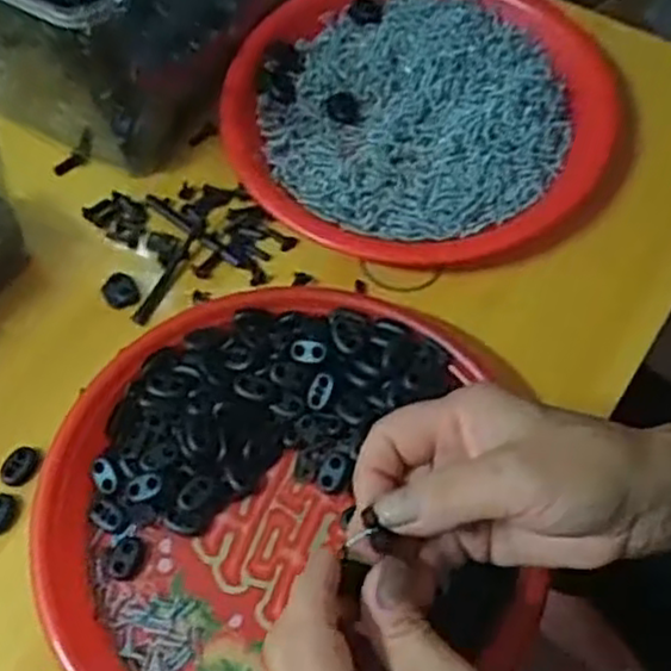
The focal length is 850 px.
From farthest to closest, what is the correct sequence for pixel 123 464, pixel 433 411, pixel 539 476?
pixel 123 464, pixel 433 411, pixel 539 476

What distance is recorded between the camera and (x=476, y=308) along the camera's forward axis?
0.478 m

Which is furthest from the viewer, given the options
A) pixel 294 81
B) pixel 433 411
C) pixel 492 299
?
pixel 294 81

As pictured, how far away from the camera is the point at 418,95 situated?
549 mm

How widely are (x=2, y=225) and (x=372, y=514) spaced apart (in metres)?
0.267

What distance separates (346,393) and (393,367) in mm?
28

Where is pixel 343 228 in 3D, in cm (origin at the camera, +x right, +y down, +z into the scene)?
(0.5, -6.1, 49.5)

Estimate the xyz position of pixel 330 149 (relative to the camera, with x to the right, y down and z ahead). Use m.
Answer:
(-0.003, -0.115, 0.537)

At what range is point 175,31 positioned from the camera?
0.526 m

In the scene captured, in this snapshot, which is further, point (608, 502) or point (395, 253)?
point (395, 253)

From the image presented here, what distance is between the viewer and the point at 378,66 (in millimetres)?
565

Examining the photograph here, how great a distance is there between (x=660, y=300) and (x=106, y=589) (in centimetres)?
33.3

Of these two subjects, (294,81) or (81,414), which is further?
(294,81)

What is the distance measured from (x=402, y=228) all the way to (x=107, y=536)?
23.7 centimetres

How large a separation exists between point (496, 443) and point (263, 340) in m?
0.158

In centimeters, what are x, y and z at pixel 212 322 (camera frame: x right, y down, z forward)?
(-6.6, -0.7, 45.6)

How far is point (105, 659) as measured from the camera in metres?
0.381

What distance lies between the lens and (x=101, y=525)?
0.417m

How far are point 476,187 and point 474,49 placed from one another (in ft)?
0.358

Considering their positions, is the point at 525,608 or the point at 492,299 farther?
the point at 492,299

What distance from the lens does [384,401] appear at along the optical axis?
1.431ft

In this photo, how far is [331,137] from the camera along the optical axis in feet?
1.776

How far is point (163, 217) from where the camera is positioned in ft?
1.688
